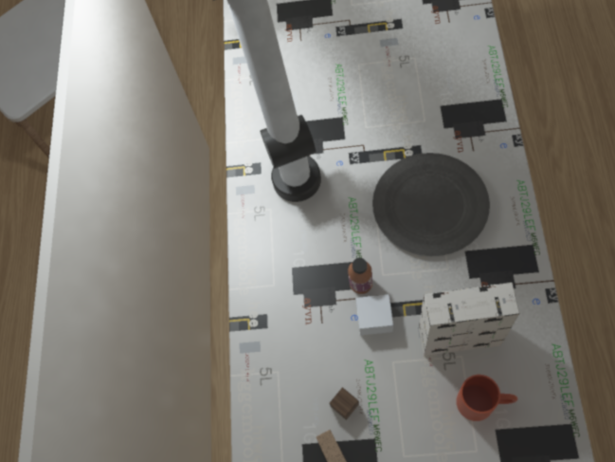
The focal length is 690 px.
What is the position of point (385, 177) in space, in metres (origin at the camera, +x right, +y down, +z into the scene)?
(0.174, -0.118, 1.557)

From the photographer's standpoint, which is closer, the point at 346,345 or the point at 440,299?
the point at 440,299

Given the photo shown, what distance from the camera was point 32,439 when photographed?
3.461 feet

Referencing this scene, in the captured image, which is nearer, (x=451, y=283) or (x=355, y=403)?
(x=355, y=403)

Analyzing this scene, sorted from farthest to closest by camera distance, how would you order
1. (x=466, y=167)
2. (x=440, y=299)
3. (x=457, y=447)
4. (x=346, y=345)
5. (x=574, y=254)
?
(x=574, y=254), (x=466, y=167), (x=346, y=345), (x=457, y=447), (x=440, y=299)

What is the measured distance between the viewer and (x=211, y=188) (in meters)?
2.61

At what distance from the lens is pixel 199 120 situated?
2.75 metres

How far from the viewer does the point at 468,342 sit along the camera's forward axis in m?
1.34

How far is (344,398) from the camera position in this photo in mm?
1336

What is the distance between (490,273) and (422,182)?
0.25 metres

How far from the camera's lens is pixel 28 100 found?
2.29 metres

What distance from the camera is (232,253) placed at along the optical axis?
60.31 inches

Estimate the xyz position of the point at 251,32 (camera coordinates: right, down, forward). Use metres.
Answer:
(-0.095, -0.336, 1.182)

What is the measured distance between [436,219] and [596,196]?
1186 mm

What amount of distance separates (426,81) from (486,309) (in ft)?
2.22

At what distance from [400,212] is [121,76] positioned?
0.75 metres

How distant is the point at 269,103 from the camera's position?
131.3 centimetres
